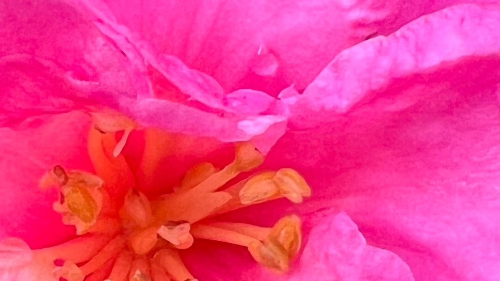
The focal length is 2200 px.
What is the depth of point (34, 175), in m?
0.166
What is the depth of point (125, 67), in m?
0.151
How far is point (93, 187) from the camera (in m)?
0.166
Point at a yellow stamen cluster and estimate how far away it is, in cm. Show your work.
Pixel: (166, 230)
Opposite edges: (50, 250), (300, 226)
Apparent size = sqrt((300 - 50)**2 + (250 - 226)**2) = 251 px
Physical size ~ 1.9 cm
Distance from the camera = focal length * physical size / apparent size = 2200 * 1.9 / 251 = 16.7 cm
